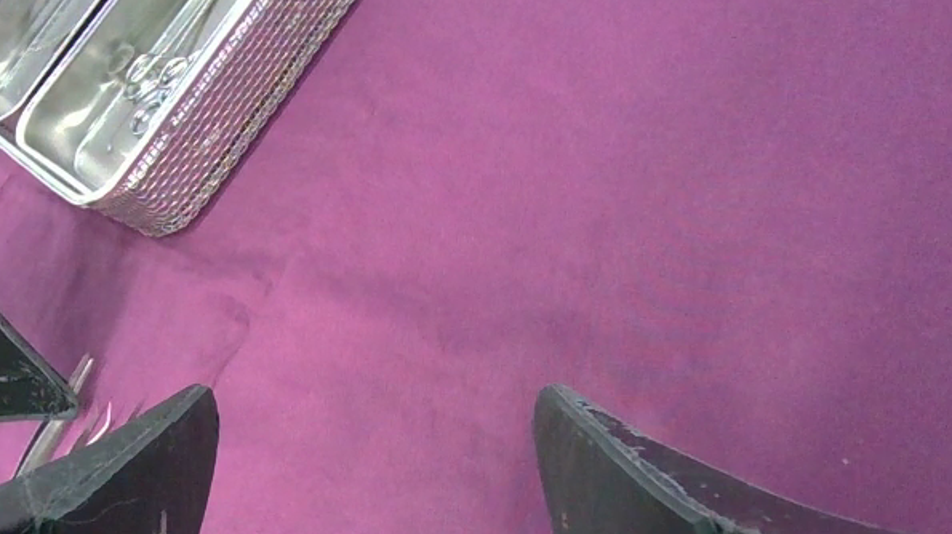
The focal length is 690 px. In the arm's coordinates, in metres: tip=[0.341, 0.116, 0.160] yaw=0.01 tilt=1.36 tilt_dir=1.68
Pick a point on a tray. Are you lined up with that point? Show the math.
Tray: pixel (229, 123)
Spot straight below the gripper: (548, 517)
Gap right in the image: about -0.157 m
Gap up in the image: about 0.236 m
Image right, in the arm's axes = (cos(yaw), sin(yaw)) = (cos(0.01), sin(0.01)) = (1.000, 0.010)
Image up, in the arm's axes = (-sin(yaw), cos(yaw)) = (-0.010, 1.000)
Move = gap right * image right + gap up * image up = -0.157 * (1.000, 0.010) + 0.236 * (-0.010, 1.000) = (-0.159, 0.234) m
Target = tip + move = (0.341, 0.116) + (-0.159, 0.234) = (0.182, 0.350) m
Length of the move = sqrt((-0.159)^2 + 0.234^2) = 0.283 m
Lined up (within 0.02 m)? 0.283 >= 0.02, so no
